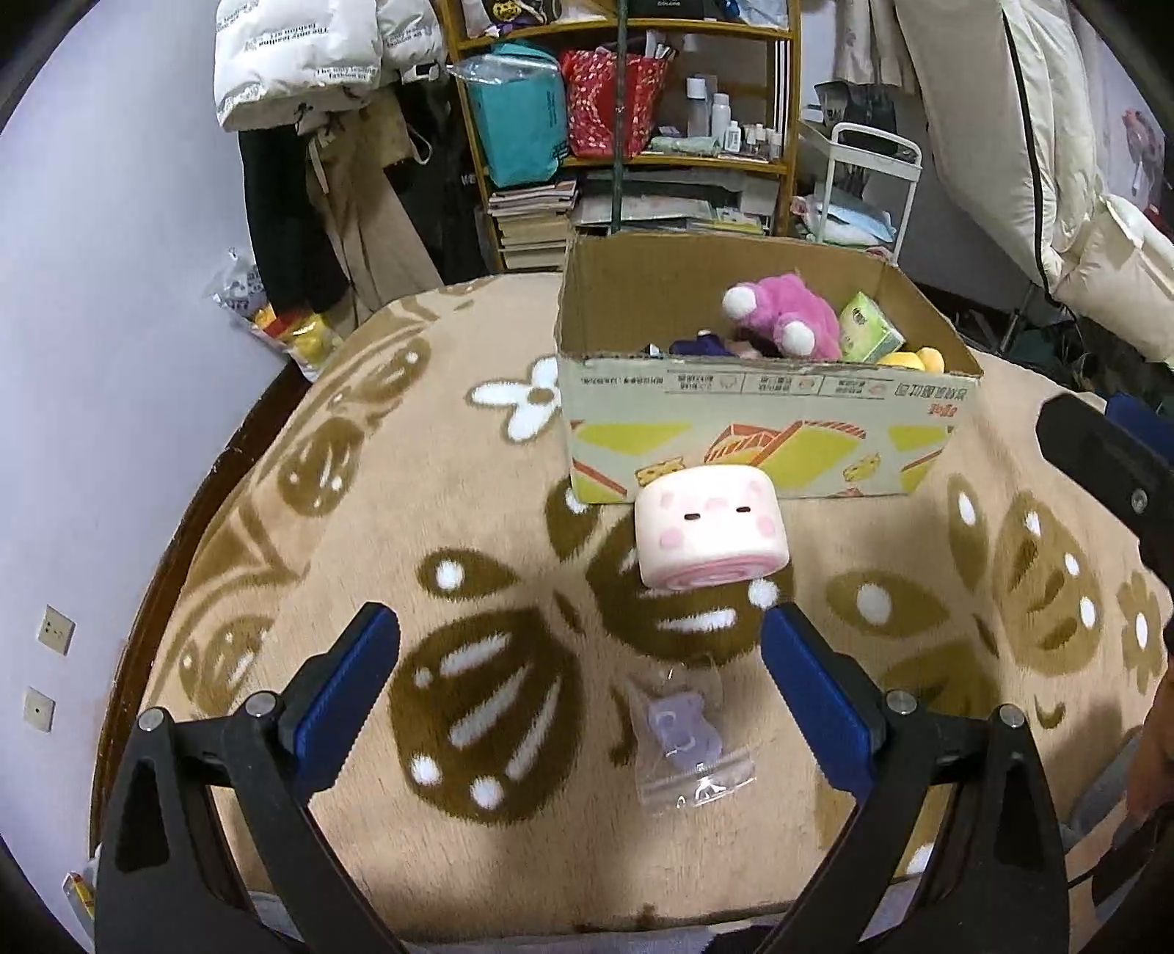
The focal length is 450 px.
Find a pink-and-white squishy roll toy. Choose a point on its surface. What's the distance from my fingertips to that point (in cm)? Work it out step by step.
Where the fingertips would meet: pixel (579, 596), depth ≈ 13.1 cm
Pink-and-white squishy roll toy: pixel (709, 525), depth ≈ 20.8 cm
Ahead = object depth - fingertip depth = 20.8 - 13.1 = 7.7 cm
Right of the fingertips ≈ 6.1 cm
Down from the fingertips ≈ -1.2 cm
Total distance = √(ahead² + right² + down²) = √(7.7² + 6.1² + (-1.2)²) = 9.9 cm
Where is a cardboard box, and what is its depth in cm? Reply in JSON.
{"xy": [764, 448], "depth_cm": 22.6}
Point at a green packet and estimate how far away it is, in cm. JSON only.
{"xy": [870, 331], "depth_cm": 25.8}
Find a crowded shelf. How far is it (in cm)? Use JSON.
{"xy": [624, 147], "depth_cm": 74.4}
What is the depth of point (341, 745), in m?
0.069
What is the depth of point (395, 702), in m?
0.213
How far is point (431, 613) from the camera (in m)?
0.243
